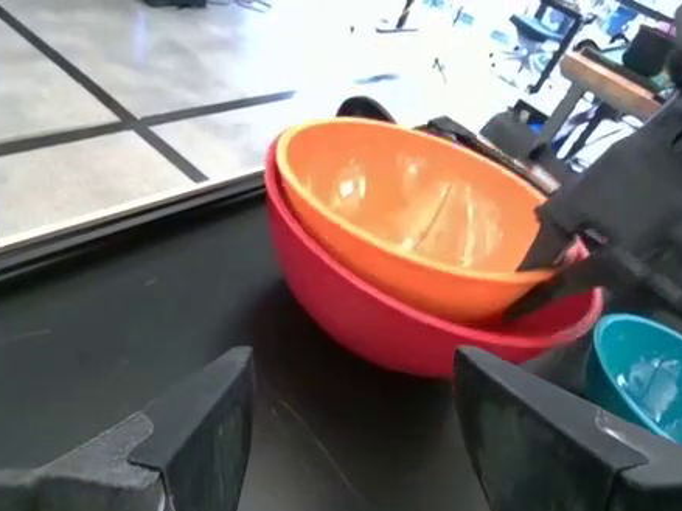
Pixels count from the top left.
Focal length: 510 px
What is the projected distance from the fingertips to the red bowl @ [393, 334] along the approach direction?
About 17.5 centimeters along the axis.
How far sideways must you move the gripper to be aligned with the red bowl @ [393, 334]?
Looks like 4.1 centimeters right.
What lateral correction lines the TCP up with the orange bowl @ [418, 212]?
Just about 8.7 centimeters right.
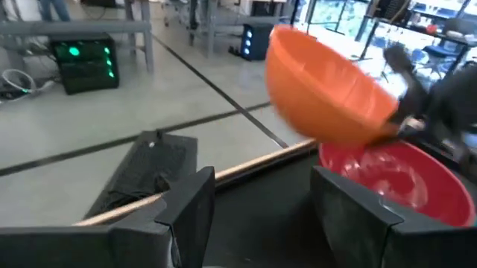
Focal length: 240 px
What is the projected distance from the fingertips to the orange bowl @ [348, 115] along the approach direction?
About 17.3 centimeters along the axis.
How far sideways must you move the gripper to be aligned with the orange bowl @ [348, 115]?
Looks like 11.4 centimeters right.
